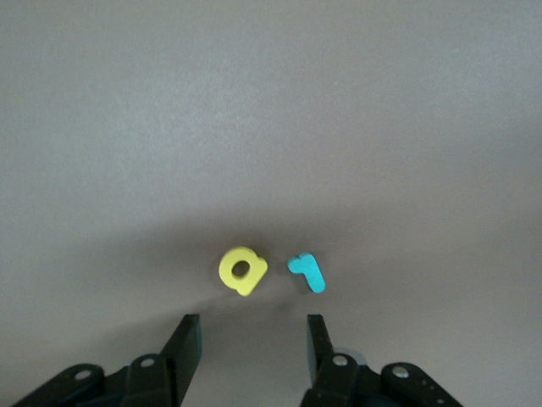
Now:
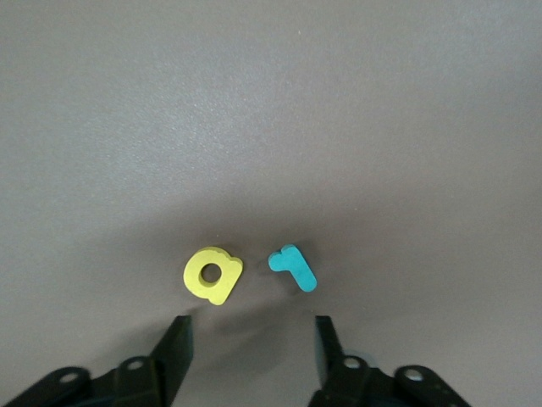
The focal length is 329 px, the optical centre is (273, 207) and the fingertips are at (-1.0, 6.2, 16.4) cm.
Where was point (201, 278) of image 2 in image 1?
[233, 272]
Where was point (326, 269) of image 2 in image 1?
[334, 275]
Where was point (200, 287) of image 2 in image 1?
[231, 279]
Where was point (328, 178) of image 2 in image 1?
[342, 201]
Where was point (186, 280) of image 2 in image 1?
[221, 272]
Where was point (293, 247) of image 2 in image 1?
[309, 254]
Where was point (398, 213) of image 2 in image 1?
[397, 234]
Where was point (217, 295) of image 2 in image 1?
[244, 287]
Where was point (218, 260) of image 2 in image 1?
[248, 258]
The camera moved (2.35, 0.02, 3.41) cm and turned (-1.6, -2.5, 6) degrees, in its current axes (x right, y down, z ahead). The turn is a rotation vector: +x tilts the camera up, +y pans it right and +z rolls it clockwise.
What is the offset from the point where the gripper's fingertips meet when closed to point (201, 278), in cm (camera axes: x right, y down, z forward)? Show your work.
Match in image 1: (233, 272)
Lens distortion: small
Without the rotation = (233, 272) rotated by (1.6, 2.5, -6) degrees = (254, 265)
Shift in x = 254 - 201 = 53 px
Pixels from centre = 254 - 273 = -19 px
Depth = (focal length * move right - pixels from centre * move ahead) / shift = (329 * 2.35 - (-19) * 3.41) / 53 = (773.15 - (-64.79)) / 53 = 837.94 / 53 = 15.8 cm
Right of the camera = (x - centre x) * depth / focal length = (201 - 273) * 15.8 / 329 = -3.5 cm
Down from the camera = (y - centre y) * depth / focal length = (278 - 207) * 15.8 / 329 = 3.4 cm
Offset = (right, down, depth) - fingertips = (-3.5, 3.4, 15.8) - (-1.0, 6.2, 16.4) = (-2.5, -2.8, -0.6) cm
Would closing now pinch that exact spot? no
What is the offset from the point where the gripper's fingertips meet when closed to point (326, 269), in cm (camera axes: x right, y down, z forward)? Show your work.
Match in image 1: (334, 275)
Lens distortion: small
Without the rotation = (334, 275) rotated by (1.6, 2.5, -6) degrees = (355, 259)
Shift in x = 355 - 326 = 29 px
Pixels from centre = 355 - 273 = 82 px
Depth = (focal length * move right - pixels from centre * move ahead) / shift = (329 * 2.35 - 82 * 3.41) / 29 = (773.15 - 279.62) / 29 = 493.53 / 29 = 17.0 cm
Right of the camera = (x - centre x) * depth / focal length = (326 - 273) * 17.0 / 329 = 2.7 cm
Down from the camera = (y - centre y) * depth / focal length = (269 - 207) * 17.0 / 329 = 3.2 cm
Offset = (right, down, depth) - fingertips = (2.7, 3.2, 17.0) - (-1.0, 6.2, 16.4) = (3.7, -3.0, 0.6) cm
Would closing now pinch that exact spot? no
